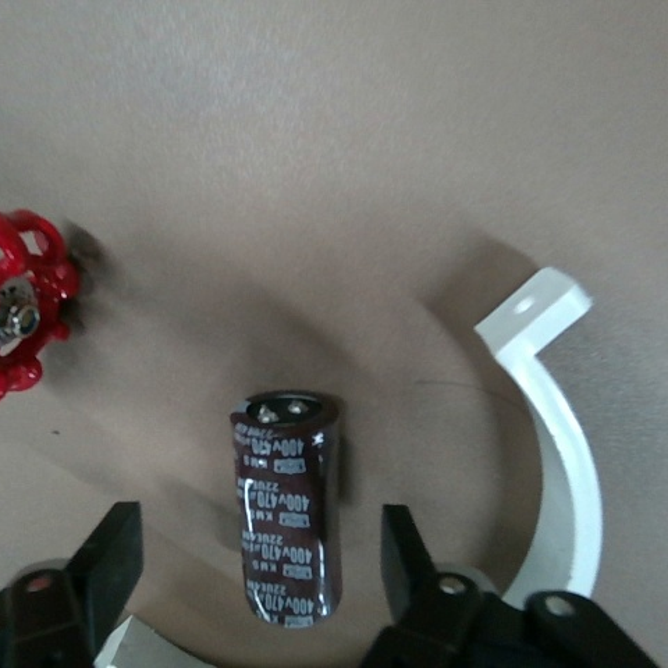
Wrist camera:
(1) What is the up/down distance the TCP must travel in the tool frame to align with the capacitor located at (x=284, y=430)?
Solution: Up 4.1 cm.
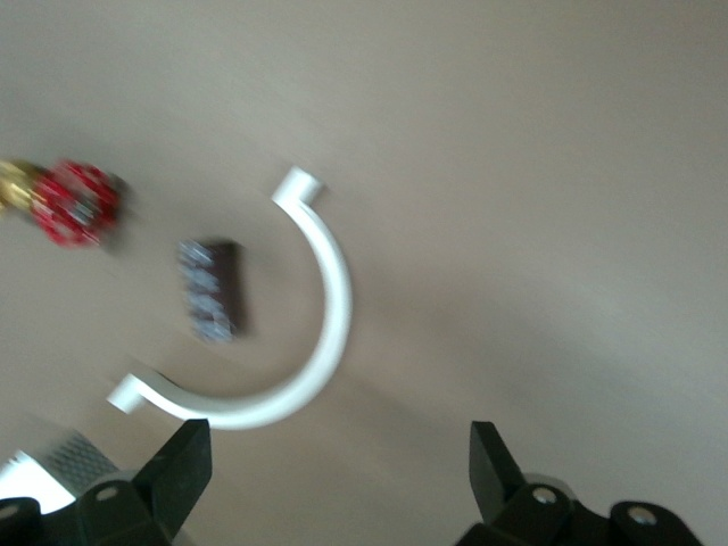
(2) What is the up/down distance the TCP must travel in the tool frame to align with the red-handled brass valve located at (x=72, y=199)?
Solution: Up 9.9 cm.
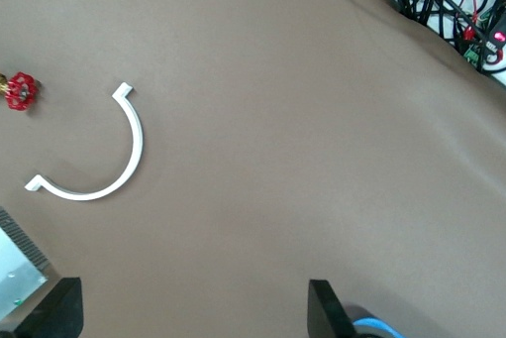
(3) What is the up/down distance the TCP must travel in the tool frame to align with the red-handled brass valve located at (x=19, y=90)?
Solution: Up 11.6 cm.
